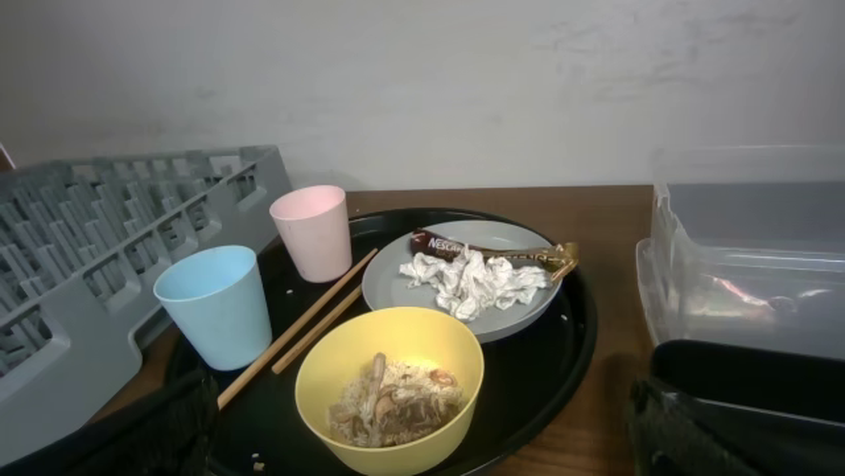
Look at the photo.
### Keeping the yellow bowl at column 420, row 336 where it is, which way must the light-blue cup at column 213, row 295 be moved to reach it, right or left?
right

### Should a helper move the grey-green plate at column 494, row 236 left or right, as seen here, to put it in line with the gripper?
left

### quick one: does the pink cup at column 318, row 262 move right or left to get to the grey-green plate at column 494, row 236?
right

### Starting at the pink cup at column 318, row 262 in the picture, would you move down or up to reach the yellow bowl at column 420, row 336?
down

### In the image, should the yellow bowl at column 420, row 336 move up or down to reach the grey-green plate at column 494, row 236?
up

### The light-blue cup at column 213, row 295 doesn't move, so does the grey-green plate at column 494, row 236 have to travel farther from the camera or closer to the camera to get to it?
closer

